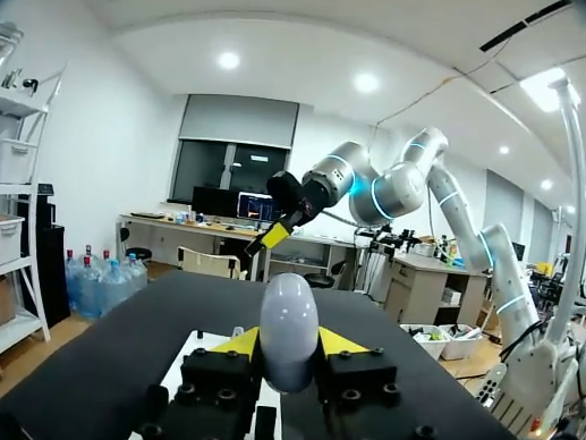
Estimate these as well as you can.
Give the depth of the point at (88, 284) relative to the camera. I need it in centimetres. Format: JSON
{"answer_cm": 119.8}
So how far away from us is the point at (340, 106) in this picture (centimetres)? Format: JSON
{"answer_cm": 277.7}
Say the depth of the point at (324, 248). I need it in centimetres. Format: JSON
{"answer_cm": 271.2}
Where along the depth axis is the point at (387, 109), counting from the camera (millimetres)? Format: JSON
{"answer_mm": 2566}
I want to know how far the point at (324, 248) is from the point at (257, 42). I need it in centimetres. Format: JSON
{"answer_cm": 227.3}
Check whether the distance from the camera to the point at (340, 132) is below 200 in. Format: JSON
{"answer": true}
